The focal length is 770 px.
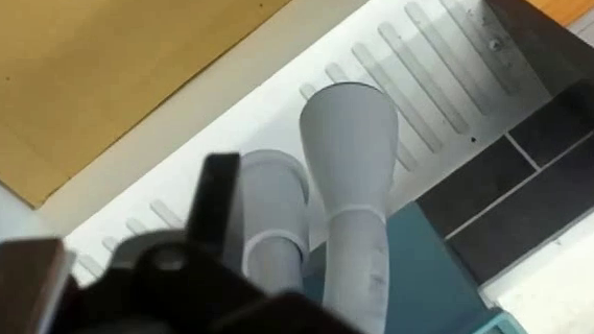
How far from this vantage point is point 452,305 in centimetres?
30.3

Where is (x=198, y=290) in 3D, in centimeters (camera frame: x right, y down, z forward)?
(-1.4, 1.7, 11.0)

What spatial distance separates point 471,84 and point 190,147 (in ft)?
0.532

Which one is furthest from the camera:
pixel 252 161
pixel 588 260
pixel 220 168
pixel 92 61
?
pixel 92 61

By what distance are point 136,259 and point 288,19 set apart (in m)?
0.374

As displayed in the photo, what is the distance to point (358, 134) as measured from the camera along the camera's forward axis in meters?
0.268

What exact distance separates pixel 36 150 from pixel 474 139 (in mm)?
294

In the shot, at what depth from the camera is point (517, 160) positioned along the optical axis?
1.346 feet

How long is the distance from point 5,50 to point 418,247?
0.973ft

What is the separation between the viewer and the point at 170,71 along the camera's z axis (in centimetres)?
51.4

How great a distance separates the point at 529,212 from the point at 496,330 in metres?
0.103

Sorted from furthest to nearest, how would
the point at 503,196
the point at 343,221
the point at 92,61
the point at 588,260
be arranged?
the point at 92,61 → the point at 503,196 → the point at 588,260 → the point at 343,221

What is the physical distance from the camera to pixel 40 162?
53.5 cm

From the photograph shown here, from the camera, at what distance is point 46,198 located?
54.9cm

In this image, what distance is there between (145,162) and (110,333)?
0.350 metres

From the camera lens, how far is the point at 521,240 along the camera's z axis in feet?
1.190

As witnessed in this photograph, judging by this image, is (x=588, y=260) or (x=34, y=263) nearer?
(x=34, y=263)

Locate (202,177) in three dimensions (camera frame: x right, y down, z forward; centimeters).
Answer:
(-1.7, 0.2, 14.3)

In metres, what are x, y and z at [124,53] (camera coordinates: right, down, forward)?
(-0.113, -0.075, 0.502)

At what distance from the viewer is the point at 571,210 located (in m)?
0.355

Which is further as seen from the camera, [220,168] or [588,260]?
[588,260]

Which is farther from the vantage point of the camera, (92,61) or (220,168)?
(92,61)

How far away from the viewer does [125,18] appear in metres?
0.490
